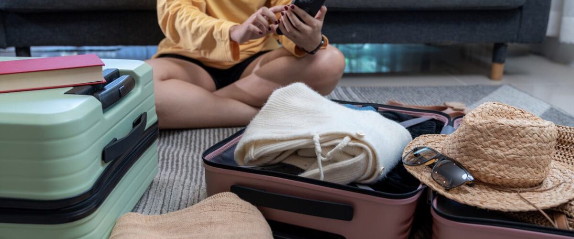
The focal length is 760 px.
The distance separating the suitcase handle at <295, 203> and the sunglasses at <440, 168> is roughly 0.3 m.
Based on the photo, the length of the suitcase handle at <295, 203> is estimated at 0.2 m.
